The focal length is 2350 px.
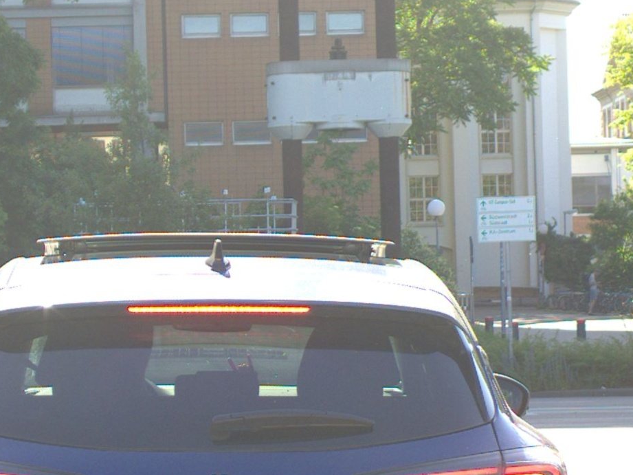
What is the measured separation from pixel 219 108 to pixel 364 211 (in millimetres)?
13452

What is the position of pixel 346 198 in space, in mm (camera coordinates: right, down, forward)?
(802, -1052, 63910)

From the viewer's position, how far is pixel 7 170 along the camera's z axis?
61.3 m

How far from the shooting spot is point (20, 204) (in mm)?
54615

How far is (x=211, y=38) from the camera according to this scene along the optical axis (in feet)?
261

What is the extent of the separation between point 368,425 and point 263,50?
74.9 m

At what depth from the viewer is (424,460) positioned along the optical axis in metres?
5.00

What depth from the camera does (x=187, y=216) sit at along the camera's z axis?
1616 inches

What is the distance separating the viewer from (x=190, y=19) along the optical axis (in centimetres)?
7966

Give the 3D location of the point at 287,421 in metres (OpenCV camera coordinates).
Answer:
(-0.06, 0.38, 4.84)

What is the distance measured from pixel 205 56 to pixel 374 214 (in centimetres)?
1732

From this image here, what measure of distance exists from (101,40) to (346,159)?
15366 mm

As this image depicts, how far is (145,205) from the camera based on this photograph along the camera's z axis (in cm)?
4138

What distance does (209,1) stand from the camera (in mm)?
79714

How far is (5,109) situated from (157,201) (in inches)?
938

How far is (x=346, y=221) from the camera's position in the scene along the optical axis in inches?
2513

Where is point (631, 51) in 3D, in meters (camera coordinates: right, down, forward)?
(10.64, -6.24, 79.64)
